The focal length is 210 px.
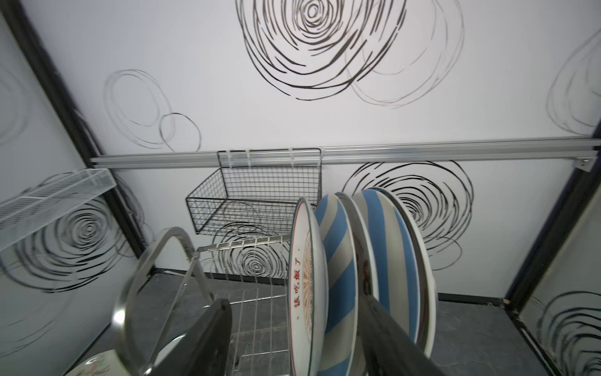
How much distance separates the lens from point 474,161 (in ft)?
1.520

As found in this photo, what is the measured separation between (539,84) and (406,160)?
24.5 centimetres

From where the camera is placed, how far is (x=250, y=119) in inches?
20.16

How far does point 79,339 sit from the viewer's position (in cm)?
60.1

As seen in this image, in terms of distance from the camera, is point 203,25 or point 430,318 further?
point 203,25

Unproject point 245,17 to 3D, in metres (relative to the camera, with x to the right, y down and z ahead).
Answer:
(-0.097, -0.319, 0.419)

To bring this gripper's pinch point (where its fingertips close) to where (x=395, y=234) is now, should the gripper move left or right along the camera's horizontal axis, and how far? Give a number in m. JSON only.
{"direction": "right", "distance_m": 0.102}

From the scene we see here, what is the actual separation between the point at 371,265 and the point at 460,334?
0.567m

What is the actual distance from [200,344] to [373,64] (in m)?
0.482

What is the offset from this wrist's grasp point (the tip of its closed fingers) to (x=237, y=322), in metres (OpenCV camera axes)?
(-0.160, 0.312, 0.503)

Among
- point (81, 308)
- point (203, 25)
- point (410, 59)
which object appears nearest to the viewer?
point (410, 59)

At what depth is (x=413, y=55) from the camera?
39.7 centimetres

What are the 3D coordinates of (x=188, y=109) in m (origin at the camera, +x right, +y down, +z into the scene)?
(-0.266, -0.185, 0.531)

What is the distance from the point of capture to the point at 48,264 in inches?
21.43

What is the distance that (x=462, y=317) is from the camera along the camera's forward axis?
1.809 ft

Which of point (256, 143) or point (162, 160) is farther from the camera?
point (162, 160)

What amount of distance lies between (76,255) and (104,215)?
0.124 meters

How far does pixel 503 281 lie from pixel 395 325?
0.779 meters

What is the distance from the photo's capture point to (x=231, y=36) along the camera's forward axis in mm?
438

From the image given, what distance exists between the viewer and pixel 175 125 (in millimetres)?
558

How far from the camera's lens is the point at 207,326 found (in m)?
0.073

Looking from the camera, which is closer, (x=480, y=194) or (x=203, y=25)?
(x=203, y=25)

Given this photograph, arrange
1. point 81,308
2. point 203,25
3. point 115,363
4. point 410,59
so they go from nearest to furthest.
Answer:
point 410,59, point 203,25, point 115,363, point 81,308

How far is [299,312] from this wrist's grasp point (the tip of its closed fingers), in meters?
0.237

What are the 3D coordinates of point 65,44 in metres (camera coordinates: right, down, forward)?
(-0.560, -0.328, 0.513)

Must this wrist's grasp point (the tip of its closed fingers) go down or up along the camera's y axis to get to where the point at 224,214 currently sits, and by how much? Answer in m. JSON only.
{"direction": "down", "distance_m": 0.033}

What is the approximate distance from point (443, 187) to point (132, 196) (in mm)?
941
